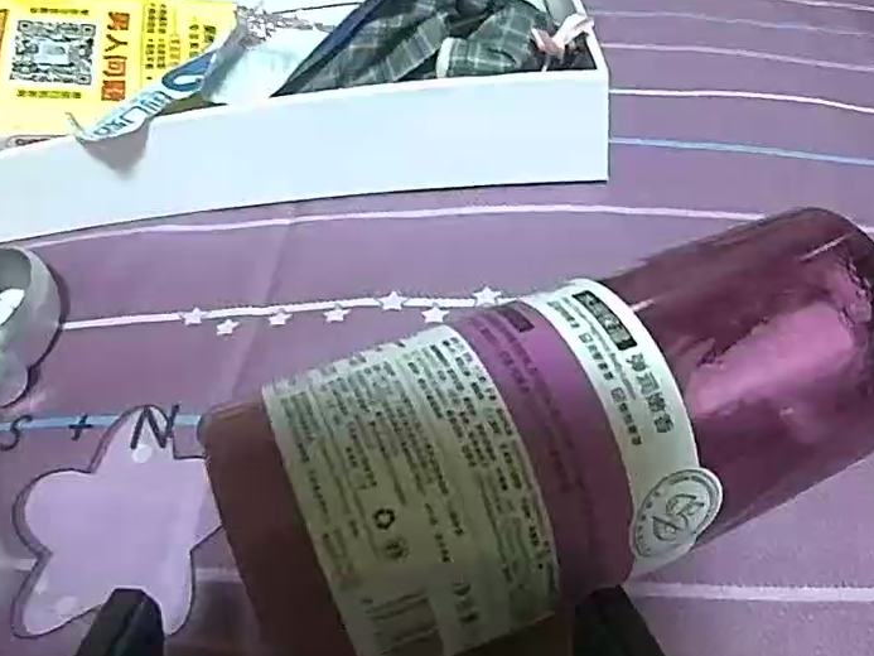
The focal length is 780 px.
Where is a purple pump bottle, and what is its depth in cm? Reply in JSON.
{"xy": [573, 435], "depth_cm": 11.2}
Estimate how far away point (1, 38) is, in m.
0.24
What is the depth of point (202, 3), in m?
0.27
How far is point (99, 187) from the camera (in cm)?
25.3
